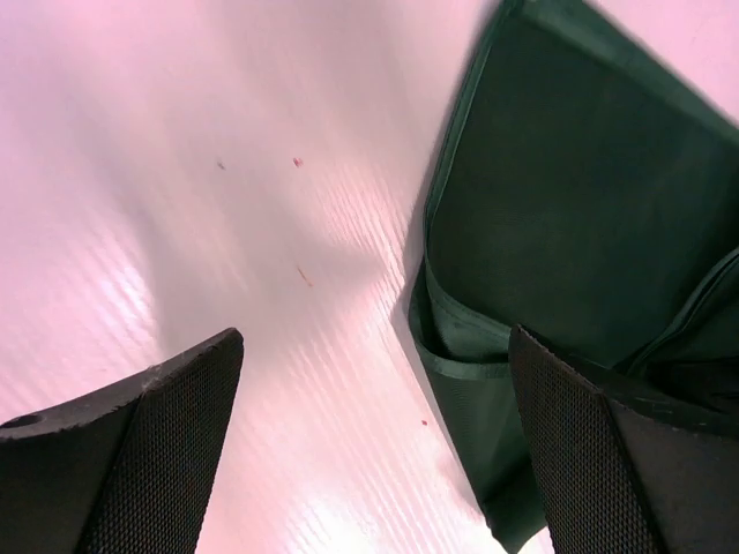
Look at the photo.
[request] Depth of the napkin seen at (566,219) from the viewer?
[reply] Roughly 22.8 centimeters.
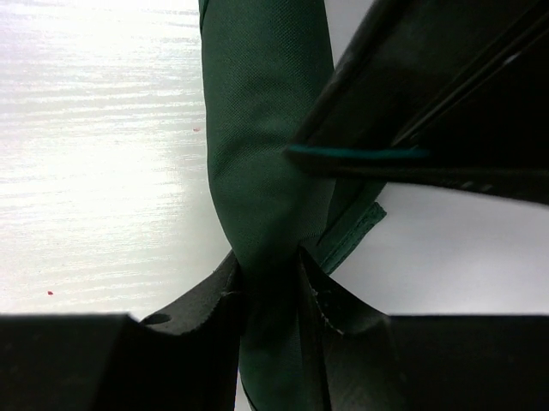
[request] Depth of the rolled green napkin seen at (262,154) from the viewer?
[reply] Roughly 11.7 centimeters.
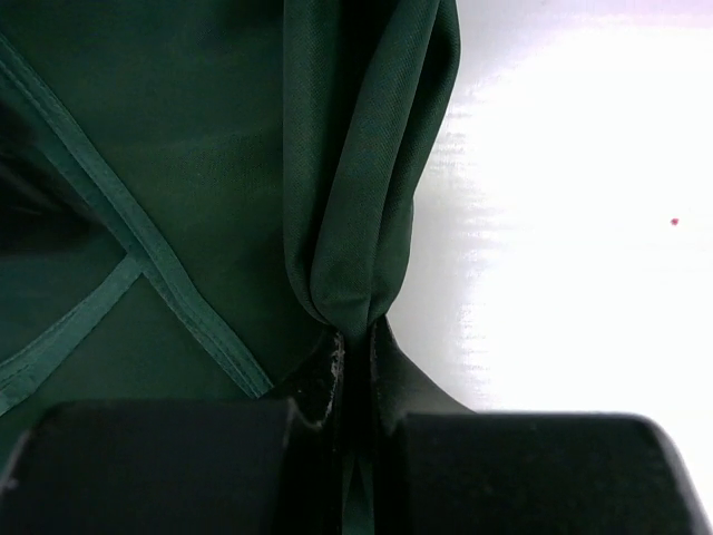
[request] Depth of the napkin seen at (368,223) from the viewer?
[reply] Roughly 12.0 centimeters.
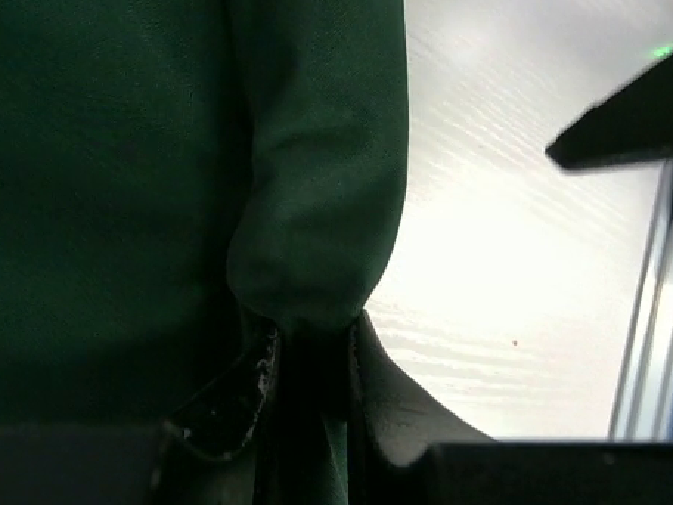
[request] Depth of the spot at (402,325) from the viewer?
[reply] Roughly 19.0 centimeters.
